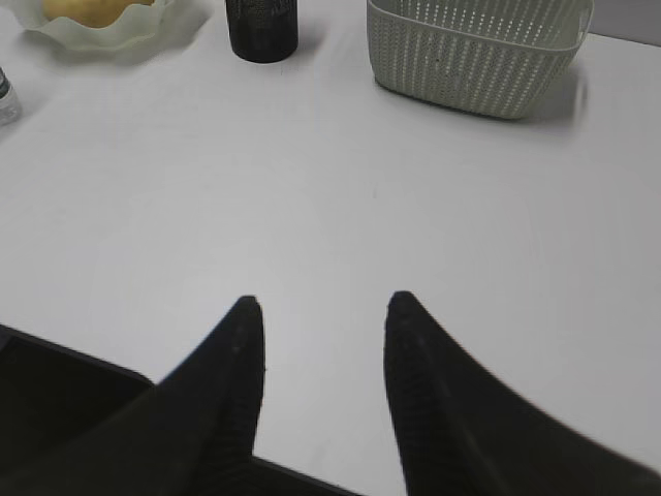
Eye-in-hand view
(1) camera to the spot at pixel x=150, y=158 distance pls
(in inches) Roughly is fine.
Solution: Around 18 in.
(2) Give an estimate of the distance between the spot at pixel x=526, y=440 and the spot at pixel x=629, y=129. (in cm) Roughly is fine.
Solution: The distance is about 52 cm.
